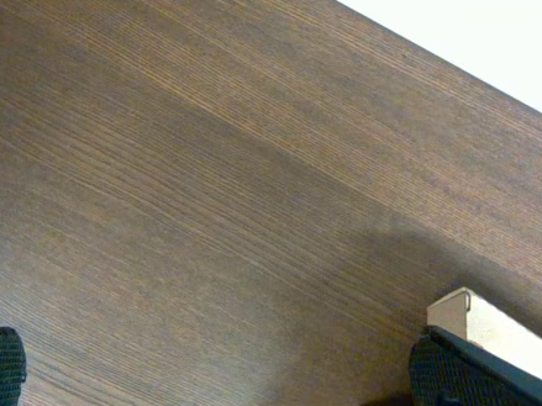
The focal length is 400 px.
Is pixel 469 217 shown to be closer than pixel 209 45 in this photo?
No

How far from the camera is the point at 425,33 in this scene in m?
0.40

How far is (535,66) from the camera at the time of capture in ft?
1.36

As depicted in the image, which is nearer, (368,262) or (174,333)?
(174,333)

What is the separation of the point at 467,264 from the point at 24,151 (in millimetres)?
413

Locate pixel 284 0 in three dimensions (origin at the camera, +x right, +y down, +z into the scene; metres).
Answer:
(0.012, -0.187, 0.373)

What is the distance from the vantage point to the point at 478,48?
1.329 ft

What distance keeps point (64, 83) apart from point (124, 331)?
0.728 ft

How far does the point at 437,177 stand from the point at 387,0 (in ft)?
0.56

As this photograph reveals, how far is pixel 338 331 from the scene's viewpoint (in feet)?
1.21

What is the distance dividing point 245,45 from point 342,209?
173 mm

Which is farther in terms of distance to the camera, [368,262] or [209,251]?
[368,262]

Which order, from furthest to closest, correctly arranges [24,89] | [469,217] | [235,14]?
[469,217]
[235,14]
[24,89]

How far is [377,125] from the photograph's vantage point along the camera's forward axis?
15.14 inches

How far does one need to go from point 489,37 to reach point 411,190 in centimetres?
16.8

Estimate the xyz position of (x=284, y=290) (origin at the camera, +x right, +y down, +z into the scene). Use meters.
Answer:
(0.011, 0.078, 0.360)

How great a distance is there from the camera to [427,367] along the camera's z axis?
3.68 inches

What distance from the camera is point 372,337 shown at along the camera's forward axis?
14.70 inches

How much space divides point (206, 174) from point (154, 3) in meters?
0.16

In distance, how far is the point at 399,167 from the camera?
387mm

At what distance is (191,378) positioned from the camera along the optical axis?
341 mm

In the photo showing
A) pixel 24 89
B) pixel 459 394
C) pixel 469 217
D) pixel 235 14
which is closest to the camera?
pixel 459 394

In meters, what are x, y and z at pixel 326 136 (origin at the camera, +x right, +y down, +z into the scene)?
(0.049, -0.061, 0.374)
